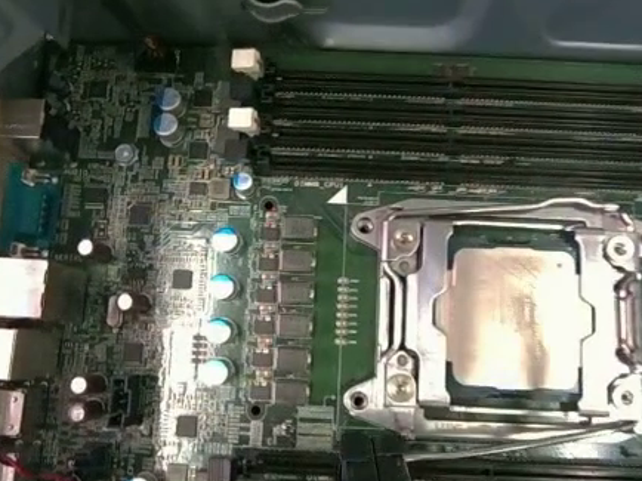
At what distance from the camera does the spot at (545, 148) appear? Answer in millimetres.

About 196 mm

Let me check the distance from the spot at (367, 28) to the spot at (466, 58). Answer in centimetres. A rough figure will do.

About 4 cm

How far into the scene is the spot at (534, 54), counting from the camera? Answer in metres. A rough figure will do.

About 0.20 m

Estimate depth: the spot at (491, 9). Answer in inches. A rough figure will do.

About 7 in

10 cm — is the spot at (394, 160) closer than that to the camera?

No

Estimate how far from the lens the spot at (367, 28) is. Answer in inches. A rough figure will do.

About 8 in

